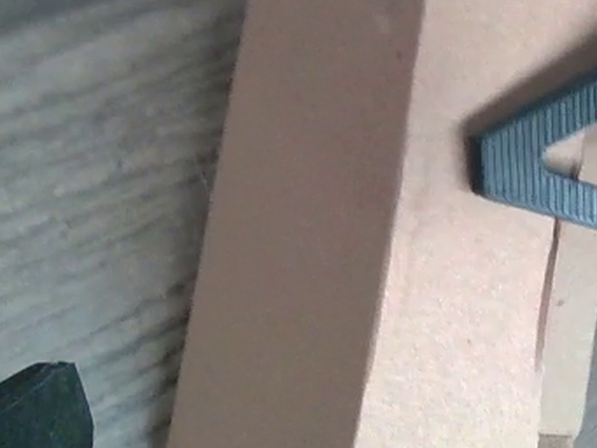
1. What's the left-right and up-down distance between where the gripper is pointing and the small brown cardboard box seen at (361, 406)?
0.01 m to the left; 0.04 m down
2. Along the direction of approach, how far does the small brown cardboard box seen at (361, 406) lie ahead of the tips?
0.04 m
